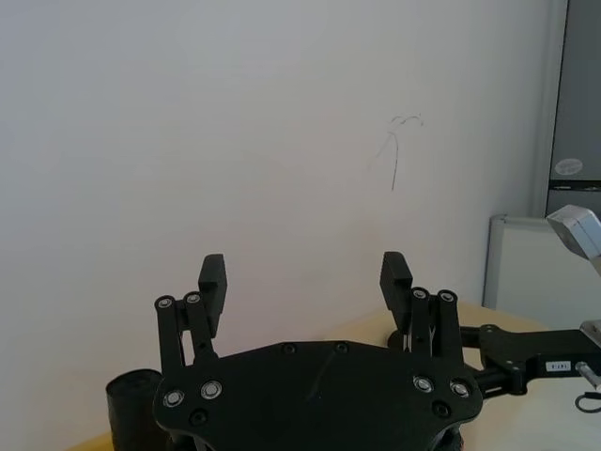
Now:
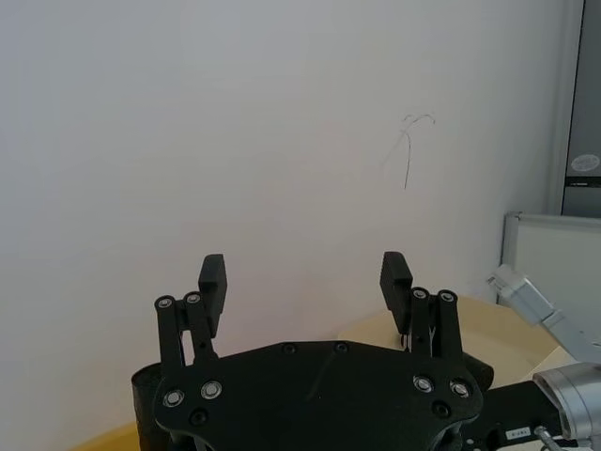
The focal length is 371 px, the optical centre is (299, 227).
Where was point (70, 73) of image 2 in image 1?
out of view
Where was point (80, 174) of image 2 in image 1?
out of view
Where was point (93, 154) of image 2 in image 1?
out of view
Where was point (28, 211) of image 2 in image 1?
out of view
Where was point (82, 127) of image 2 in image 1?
out of view
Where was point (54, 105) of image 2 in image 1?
out of view
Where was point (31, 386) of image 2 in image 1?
out of view
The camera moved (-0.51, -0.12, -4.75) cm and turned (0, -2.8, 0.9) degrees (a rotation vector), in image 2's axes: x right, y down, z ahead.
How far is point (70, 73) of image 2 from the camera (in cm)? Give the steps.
Same point in image 1: out of view, so can't triangulate
Depth by eye: about 36.2 cm
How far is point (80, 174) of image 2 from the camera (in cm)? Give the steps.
Same point in image 1: out of view, so can't triangulate
Depth by eye: about 38.0 cm
